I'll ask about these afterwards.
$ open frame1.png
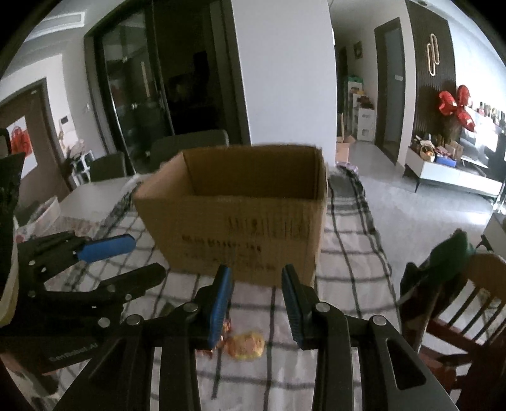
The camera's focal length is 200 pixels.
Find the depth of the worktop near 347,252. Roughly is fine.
Approx. 288 millimeters.
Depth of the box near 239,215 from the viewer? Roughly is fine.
Approx. 181 millimeters.
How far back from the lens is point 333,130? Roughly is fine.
Approx. 1129 millimeters.
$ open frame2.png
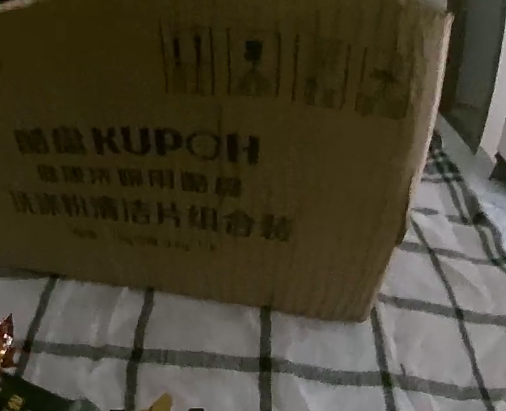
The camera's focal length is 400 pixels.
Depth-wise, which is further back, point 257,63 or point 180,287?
Point 180,287.
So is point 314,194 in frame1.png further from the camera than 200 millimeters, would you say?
Yes.
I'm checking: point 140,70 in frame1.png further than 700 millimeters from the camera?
Yes.
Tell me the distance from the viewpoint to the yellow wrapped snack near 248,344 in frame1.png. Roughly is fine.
Approx. 187 millimeters.
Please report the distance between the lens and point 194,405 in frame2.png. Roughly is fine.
Approx. 149 millimeters.
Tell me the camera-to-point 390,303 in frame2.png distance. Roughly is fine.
Approx. 209 millimeters.
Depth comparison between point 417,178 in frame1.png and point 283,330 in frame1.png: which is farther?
Point 417,178 in frame1.png.
